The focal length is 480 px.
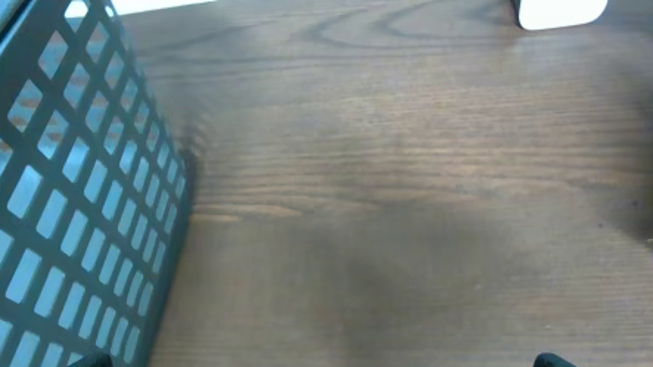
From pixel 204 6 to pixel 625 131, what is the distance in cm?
51.9

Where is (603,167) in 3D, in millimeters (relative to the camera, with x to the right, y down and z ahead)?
(247, -14, 430)

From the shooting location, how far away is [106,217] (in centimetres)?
30.7

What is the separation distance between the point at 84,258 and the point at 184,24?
43.2cm

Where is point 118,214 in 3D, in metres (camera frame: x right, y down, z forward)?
(-0.141, 0.021, 0.322)

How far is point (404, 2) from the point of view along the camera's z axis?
589 mm

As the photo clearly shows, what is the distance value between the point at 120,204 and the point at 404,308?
0.760 ft

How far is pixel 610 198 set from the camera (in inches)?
16.27

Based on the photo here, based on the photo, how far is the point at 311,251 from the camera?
1.403 feet

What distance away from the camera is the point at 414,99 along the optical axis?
505mm

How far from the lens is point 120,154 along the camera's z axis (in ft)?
1.06

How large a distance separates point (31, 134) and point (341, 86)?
13.63 inches

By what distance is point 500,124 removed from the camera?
18.57 inches

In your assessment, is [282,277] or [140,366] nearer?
[140,366]

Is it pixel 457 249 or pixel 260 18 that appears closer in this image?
pixel 457 249

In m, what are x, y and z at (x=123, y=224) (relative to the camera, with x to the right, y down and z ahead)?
(-0.142, 0.029, 0.329)

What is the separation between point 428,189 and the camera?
1.459 ft

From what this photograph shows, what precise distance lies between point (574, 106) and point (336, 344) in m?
0.32

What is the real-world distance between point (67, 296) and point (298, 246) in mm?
205

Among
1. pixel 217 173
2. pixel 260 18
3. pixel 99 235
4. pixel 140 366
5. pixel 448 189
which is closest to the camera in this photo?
pixel 99 235

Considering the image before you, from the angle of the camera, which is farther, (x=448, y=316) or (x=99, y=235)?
(x=448, y=316)

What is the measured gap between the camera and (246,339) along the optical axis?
39.1 cm

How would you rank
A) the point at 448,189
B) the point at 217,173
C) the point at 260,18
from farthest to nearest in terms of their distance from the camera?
the point at 260,18 → the point at 217,173 → the point at 448,189
